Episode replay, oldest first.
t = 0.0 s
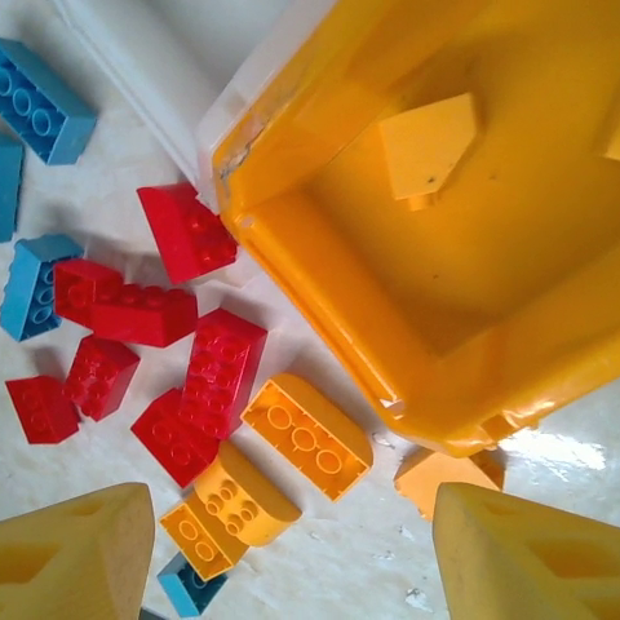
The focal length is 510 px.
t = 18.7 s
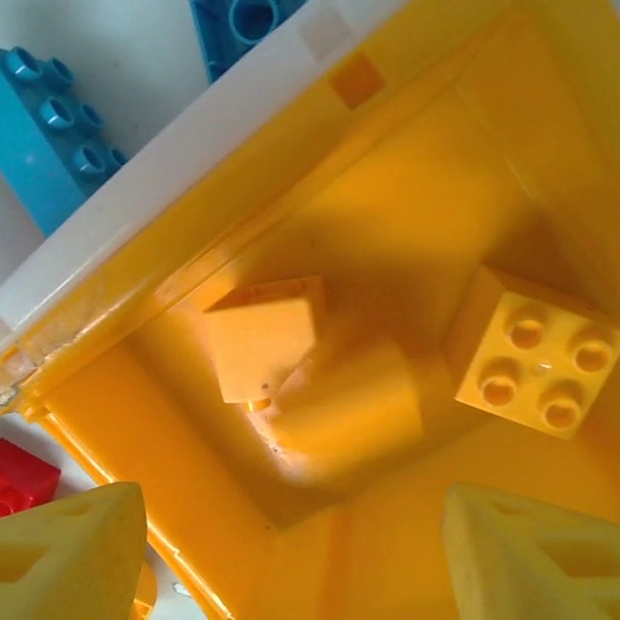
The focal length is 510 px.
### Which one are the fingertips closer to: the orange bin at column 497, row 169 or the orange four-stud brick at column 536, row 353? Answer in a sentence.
For the orange bin at column 497, row 169 versus the orange four-stud brick at column 536, row 353, the item nearer the tool tip is the orange four-stud brick.

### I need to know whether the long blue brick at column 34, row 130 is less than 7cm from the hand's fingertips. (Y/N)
N

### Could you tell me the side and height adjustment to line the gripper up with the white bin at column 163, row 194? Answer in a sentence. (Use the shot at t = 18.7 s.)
Centering the claw on the white bin at column 163, row 194 means moving it 2.4cm to the left and 5.2cm up.

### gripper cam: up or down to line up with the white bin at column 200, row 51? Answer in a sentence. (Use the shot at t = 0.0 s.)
Per the wrist feed, pointing the jaws at the white bin at column 200, row 51 needs a move up.

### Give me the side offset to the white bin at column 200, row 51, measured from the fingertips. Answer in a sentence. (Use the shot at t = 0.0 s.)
I need to move sideways to line up with the white bin at column 200, row 51, and the move is 4.1cm to the left.

